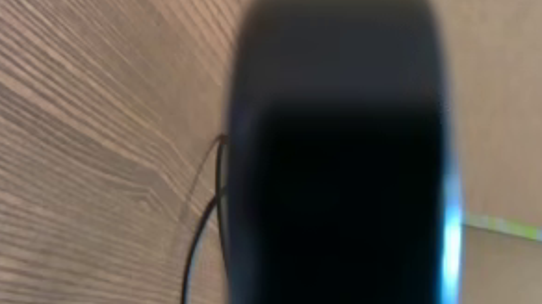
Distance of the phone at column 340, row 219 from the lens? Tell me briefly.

The z-distance from the camera to the phone at column 340, row 219 is 2.1in.

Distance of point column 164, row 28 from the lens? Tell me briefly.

The z-distance from the camera to point column 164, row 28 is 14.4in.

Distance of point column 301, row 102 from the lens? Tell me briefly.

The z-distance from the camera to point column 301, row 102 is 2.2in.

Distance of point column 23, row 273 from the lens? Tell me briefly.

The z-distance from the camera to point column 23, row 273 is 11.0in.

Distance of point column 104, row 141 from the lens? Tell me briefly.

The z-distance from the camera to point column 104, row 141 is 12.8in.

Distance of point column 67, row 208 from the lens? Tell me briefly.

The z-distance from the camera to point column 67, row 208 is 11.9in.

